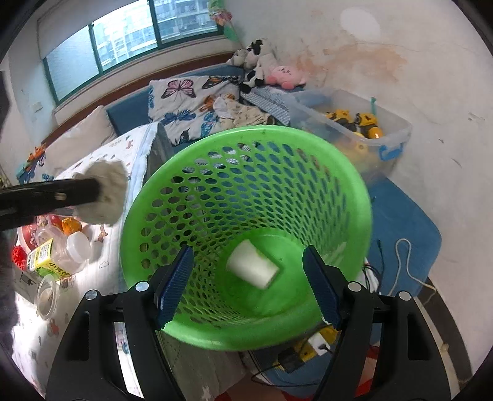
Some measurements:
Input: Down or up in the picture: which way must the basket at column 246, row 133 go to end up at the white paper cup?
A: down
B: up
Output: A
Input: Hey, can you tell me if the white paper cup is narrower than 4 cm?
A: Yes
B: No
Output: B
